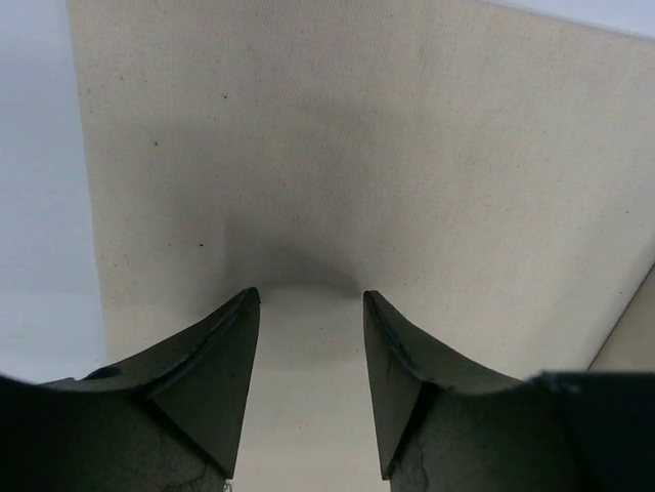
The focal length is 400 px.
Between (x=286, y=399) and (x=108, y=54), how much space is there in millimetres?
147

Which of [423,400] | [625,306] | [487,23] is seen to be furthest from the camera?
[625,306]

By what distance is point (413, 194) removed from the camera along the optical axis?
0.141 m

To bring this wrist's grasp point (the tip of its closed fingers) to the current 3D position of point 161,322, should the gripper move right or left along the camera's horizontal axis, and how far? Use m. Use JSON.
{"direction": "left", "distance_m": 0.058}

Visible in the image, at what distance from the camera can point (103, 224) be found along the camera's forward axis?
0.133 meters

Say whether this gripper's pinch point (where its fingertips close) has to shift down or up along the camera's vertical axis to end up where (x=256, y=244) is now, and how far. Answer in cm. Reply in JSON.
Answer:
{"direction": "up", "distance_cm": 1.9}

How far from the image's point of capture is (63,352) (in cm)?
15.5

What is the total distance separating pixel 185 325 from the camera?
0.156m

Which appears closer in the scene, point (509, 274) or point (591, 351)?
point (509, 274)

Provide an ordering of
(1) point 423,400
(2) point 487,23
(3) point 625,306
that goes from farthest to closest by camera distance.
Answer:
(3) point 625,306 → (2) point 487,23 → (1) point 423,400

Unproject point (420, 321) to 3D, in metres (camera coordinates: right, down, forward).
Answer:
(0.040, 0.030, 0.170)

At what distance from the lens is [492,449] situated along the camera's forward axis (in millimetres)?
46

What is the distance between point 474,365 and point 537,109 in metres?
0.096

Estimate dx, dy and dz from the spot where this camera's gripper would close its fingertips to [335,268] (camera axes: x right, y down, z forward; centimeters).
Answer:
(0.9, -1.1, 0.3)

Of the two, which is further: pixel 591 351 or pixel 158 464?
pixel 591 351

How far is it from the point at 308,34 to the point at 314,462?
0.194 metres

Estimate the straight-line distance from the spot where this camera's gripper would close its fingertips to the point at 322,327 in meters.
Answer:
0.021

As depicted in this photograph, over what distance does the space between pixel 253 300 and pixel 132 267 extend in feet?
0.145

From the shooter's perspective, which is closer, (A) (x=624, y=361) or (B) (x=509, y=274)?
(B) (x=509, y=274)

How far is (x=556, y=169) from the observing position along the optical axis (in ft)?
0.472

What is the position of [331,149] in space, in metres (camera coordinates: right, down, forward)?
(0.002, -0.033, 0.130)

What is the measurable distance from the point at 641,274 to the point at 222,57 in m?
0.189

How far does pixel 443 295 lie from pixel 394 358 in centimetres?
8.3

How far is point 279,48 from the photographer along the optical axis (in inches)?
4.50

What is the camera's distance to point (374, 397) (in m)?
0.126

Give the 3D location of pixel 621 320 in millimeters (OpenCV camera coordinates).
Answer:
(139, 33, 186)

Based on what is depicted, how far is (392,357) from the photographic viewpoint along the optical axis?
0.301 feet
